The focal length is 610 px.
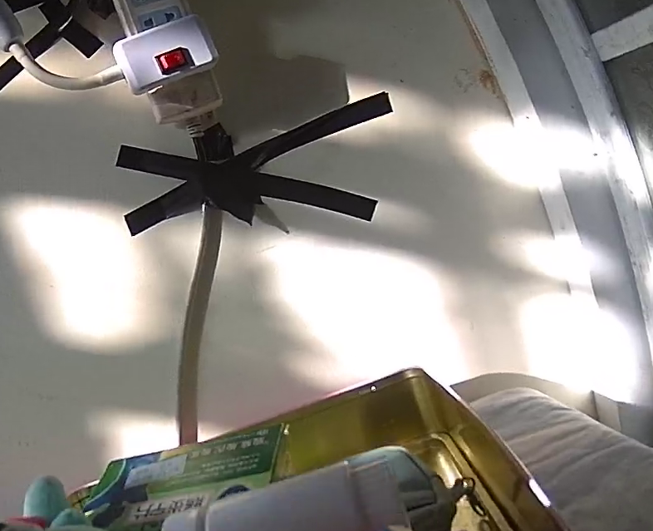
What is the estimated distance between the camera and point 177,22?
0.430 m

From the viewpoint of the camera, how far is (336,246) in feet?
1.699

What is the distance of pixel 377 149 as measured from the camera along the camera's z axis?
0.521 m

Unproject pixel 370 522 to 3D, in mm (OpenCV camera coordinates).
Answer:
(20, 101, 232)

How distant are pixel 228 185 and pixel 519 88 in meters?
0.261

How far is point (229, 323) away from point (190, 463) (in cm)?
17.2

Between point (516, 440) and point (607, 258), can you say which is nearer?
point (516, 440)

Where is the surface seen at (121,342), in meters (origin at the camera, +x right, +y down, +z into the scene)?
(-0.170, 0.062, 0.495)

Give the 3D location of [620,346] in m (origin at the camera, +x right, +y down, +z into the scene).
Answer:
(0.268, 0.059, 0.514)

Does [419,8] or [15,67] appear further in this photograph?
[419,8]

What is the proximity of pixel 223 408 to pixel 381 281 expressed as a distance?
17.1 centimetres

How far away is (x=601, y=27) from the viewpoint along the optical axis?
1.424 feet

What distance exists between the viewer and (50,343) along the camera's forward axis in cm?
48.6

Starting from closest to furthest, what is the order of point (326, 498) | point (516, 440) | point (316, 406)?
point (326, 498)
point (516, 440)
point (316, 406)

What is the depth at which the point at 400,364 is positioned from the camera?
52.7 cm

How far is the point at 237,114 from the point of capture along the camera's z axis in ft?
1.654

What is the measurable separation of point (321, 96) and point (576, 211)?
23.3 cm

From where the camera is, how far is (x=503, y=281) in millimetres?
539

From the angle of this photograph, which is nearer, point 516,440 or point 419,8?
point 516,440

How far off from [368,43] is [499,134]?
0.137 m

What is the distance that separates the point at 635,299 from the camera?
19.93 inches

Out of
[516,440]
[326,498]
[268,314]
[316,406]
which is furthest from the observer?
[268,314]

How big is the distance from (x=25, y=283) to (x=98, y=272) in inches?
2.60
